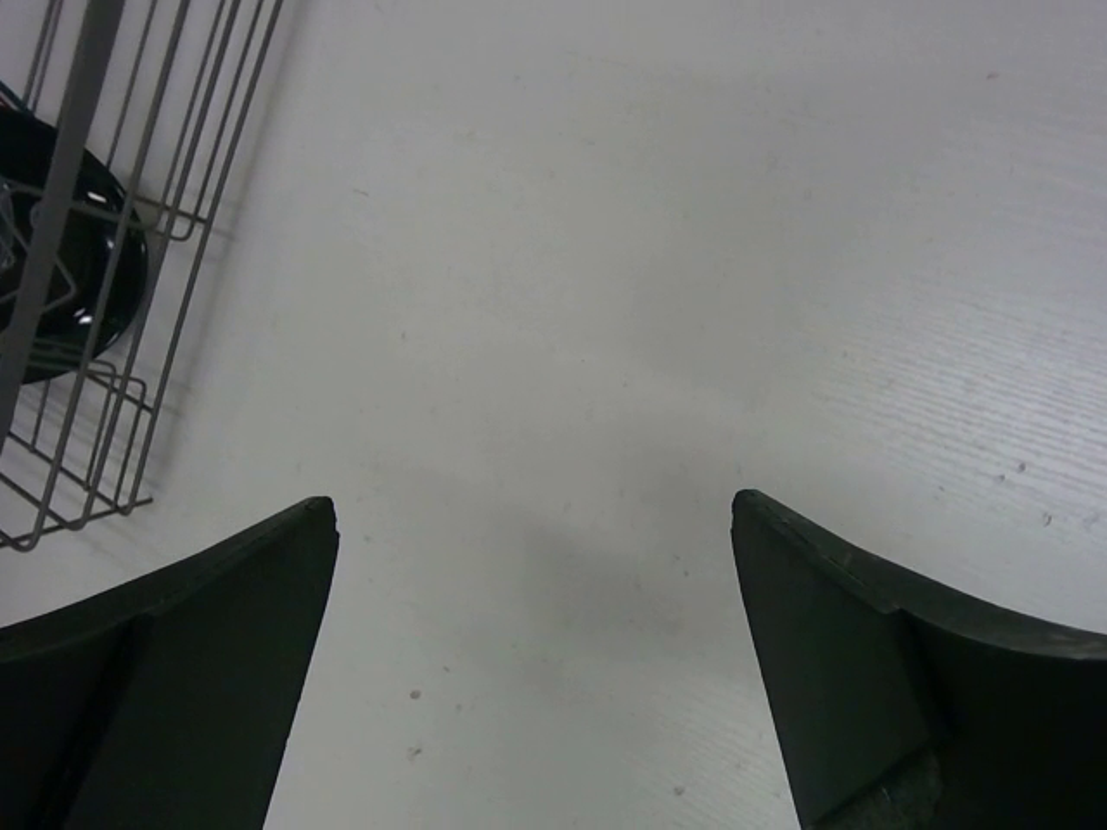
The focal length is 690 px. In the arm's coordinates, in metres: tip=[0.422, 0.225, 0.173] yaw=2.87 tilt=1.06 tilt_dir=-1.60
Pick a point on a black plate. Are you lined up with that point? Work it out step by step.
Black plate: pixel (63, 298)
Where the gripper would land if lowered vertically: (685, 507)
Offset right in the picture ≈ -0.308 m
Offset up in the picture ≈ 0.115 m
Picture right, in the arm's axes = (cos(yaw), sin(yaw)) = (cos(2.87), sin(2.87)) = (-0.963, 0.268)
Picture up, in the arm's axes = (-sin(yaw), cos(yaw)) = (-0.268, -0.963)
Move = offset right * picture right + offset up * picture up = -0.308 * (-0.963, 0.268) + 0.115 * (-0.268, -0.963) = (0.266, -0.193) m
New position = tip + move = (0.422, 0.225) + (0.266, -0.193) = (0.688, 0.032) m
Length of the move = sqrt(0.266^2 + (-0.193)^2) = 0.329 m
Lined up (within 0.02 m)? 0.329 >= 0.02, so no
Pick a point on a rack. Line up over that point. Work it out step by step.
Rack: pixel (179, 104)
Where the gripper would land if lowered vertically: (685, 507)
Offset right in the picture ≈ -0.294 m
Offset up in the picture ≈ 0.247 m
Picture right, in the arm's axes = (cos(yaw), sin(yaw)) = (cos(2.87), sin(2.87)) = (-0.963, 0.268)
Picture up, in the arm's axes = (-sin(yaw), cos(yaw)) = (-0.268, -0.963)
Move = offset right * picture right + offset up * picture up = -0.294 * (-0.963, 0.268) + 0.247 * (-0.268, -0.963) = (0.217, -0.317) m
New position = tip + move = (0.422, 0.225) + (0.217, -0.317) = (0.639, -0.092) m
Length of the move = sqrt(0.217^2 + (-0.317)^2) = 0.384 m
Lined up before moving (within 0.02 m)? 0.384 >= 0.02, so no
